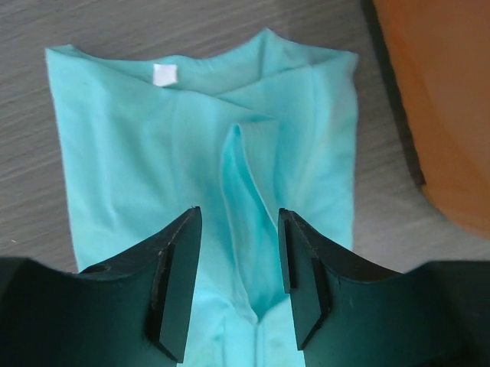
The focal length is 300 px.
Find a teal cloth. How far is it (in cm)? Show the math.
Location: (247, 139)
Opposite edges: (68, 201), (352, 197)
Size in the image = √((352 - 68)² + (201 - 197)²) = 284 px
Physical size ≈ 23.9 cm
Depth = focal length × physical size / size in the image = 300 × 23.9 / 284 = 25.2 cm
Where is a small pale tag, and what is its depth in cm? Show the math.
Location: (164, 73)
Opposite edges: (153, 75), (177, 75)
Size in the image = 177 - 153 = 24 px
Physical size ≈ 2.0 cm
Depth = focal length × physical size / size in the image = 300 × 2.0 / 24 = 25.0 cm
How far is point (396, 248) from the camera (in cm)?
25.7
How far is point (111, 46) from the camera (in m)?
0.252
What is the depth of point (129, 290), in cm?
6.0
